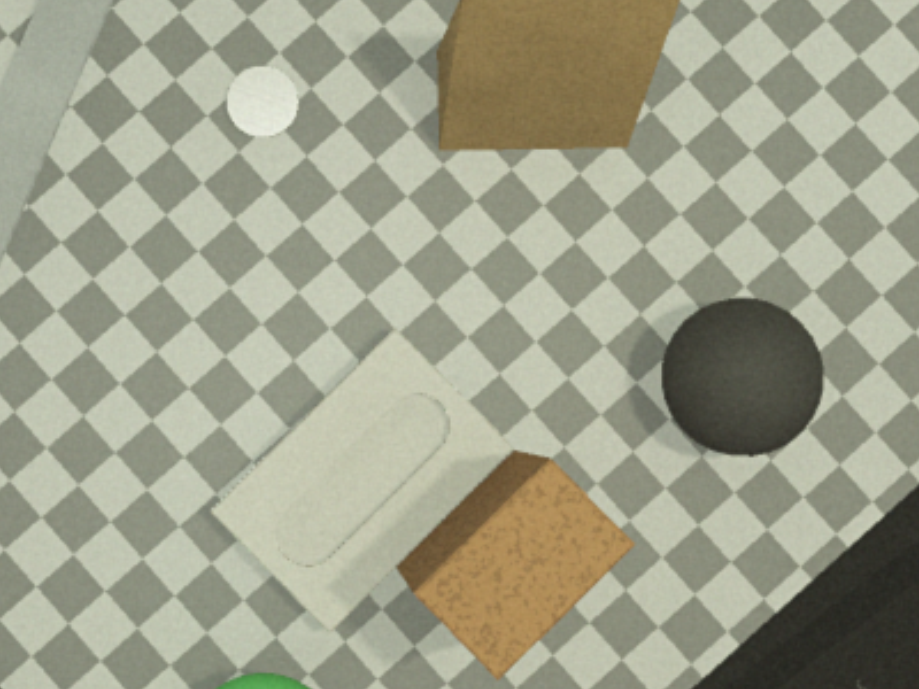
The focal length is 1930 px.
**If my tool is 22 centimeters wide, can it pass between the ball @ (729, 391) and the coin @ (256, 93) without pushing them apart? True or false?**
False

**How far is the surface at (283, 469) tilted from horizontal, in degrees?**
0 deg

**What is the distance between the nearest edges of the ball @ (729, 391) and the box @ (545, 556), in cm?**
3 centimeters

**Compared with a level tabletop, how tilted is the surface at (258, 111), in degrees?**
0 deg

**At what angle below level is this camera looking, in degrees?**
84 deg

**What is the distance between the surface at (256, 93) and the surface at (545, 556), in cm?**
16 centimeters

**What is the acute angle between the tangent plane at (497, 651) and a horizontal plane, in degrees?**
0 deg

